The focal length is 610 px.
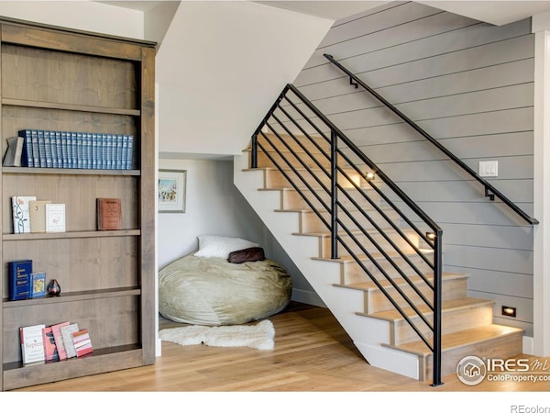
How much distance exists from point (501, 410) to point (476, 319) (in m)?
1.28

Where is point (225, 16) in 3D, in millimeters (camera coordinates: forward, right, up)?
(3977, -322, 1242)

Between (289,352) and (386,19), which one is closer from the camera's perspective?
(289,352)

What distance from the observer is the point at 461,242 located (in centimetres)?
465

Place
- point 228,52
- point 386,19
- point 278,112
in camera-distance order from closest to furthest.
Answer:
point 228,52
point 386,19
point 278,112

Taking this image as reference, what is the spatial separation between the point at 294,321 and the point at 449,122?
6.92 ft

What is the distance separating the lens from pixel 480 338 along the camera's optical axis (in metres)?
4.00

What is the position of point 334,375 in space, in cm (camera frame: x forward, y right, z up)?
(367, 36, -102)

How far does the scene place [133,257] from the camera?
4099mm

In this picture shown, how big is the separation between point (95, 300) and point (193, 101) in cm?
165

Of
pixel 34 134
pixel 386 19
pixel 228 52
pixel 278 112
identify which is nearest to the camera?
pixel 34 134

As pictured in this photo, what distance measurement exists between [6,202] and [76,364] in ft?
3.48

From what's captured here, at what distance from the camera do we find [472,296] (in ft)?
15.0

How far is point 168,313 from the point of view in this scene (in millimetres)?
5212

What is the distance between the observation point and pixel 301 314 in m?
5.61

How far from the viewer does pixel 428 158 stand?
484 centimetres

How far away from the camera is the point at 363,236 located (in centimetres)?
475

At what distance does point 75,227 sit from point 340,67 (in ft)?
9.22

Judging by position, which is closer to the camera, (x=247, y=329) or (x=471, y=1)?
(x=471, y=1)

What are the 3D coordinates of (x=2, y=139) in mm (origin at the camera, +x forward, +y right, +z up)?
(3557, -1600, 390)

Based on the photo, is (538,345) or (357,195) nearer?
(538,345)

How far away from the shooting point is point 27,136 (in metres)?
3.56

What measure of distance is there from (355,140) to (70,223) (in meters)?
2.68
